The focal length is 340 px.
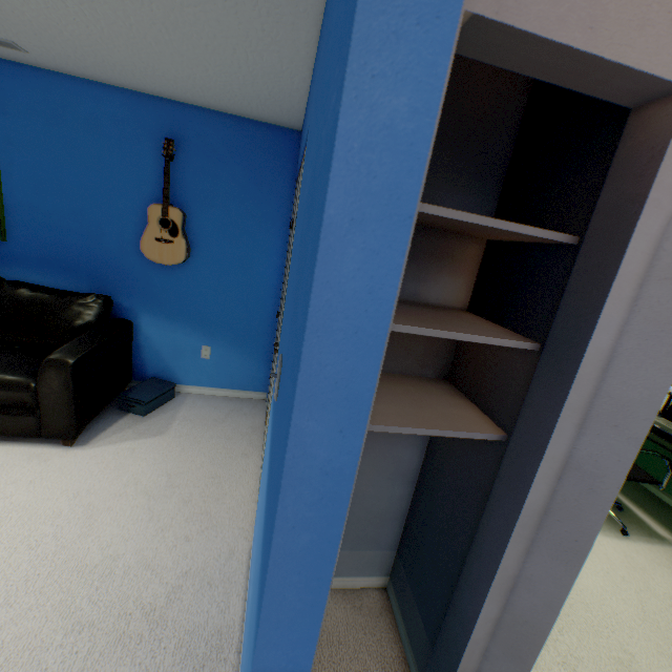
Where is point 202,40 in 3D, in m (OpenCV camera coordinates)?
(-0.65, -1.43, 1.63)

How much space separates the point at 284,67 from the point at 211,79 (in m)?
0.62

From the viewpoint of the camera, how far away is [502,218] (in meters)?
1.22

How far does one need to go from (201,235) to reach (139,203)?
530mm

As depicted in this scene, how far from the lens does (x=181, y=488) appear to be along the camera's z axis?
2174mm

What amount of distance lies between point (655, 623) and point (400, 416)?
7.27ft

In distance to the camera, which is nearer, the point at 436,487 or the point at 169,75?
the point at 436,487

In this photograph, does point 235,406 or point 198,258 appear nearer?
point 198,258

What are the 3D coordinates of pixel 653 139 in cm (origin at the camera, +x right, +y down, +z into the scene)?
(67, -41, 70)

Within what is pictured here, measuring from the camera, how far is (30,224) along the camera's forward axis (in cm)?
272

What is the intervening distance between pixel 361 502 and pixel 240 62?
233 cm

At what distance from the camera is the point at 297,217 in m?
1.29

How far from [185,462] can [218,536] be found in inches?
27.4

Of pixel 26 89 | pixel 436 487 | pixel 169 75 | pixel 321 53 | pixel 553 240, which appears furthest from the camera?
pixel 26 89

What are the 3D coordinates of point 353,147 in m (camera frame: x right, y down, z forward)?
(0.02, -0.23, 0.41)

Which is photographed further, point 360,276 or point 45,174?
point 45,174

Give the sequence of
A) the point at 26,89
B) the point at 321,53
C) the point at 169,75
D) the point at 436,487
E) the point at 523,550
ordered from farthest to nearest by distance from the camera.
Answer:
the point at 26,89, the point at 169,75, the point at 436,487, the point at 321,53, the point at 523,550

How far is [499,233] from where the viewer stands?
977 mm

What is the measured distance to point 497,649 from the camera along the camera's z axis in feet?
3.49

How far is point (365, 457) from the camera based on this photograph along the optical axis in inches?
59.7

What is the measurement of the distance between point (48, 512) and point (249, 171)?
2.70 meters

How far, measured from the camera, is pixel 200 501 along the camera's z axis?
2.11 meters

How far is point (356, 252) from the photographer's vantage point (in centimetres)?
45
